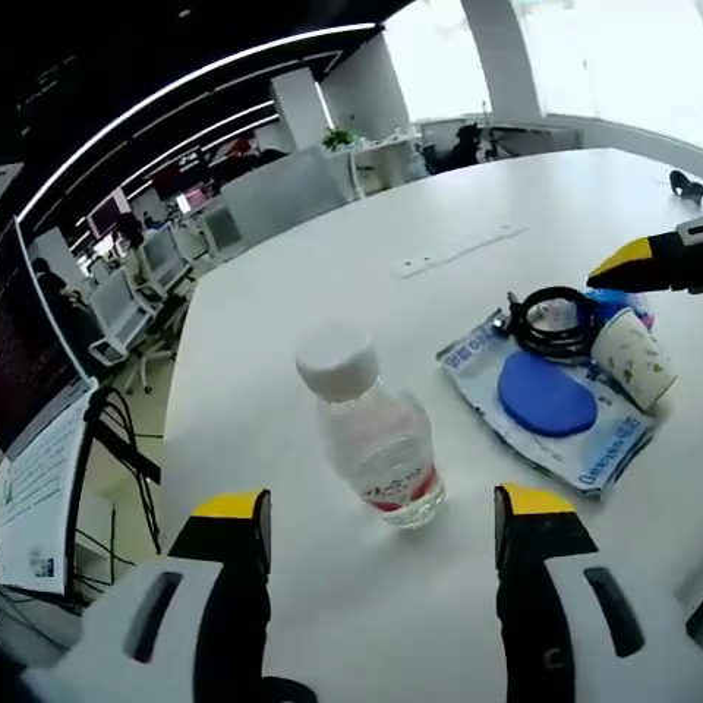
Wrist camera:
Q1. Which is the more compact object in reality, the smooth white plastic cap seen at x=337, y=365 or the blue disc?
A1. smooth white plastic cap

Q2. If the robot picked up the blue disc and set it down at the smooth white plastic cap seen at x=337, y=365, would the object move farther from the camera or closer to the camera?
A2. closer

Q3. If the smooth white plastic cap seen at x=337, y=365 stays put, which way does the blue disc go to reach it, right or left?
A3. left

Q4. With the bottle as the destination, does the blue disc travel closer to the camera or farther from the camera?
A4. closer

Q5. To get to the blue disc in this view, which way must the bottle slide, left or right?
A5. right

